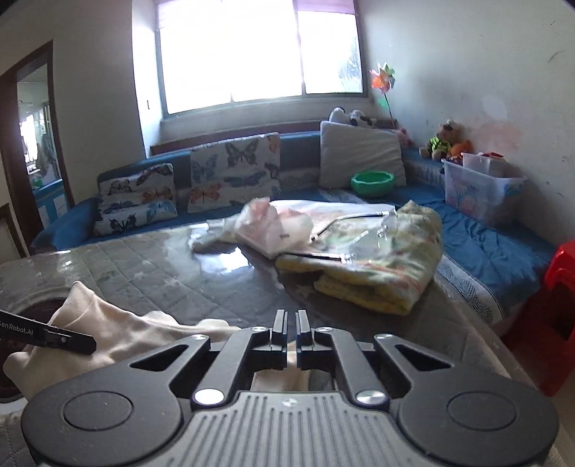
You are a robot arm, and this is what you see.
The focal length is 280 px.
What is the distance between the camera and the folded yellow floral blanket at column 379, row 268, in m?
Around 0.279 m

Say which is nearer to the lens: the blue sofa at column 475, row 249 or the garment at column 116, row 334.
The garment

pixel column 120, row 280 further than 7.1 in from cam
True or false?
True

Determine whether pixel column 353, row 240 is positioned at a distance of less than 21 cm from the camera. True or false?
False

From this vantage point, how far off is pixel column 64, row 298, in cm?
Around 35.0 cm

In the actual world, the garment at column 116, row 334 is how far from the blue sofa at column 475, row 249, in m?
Around 1.142 m

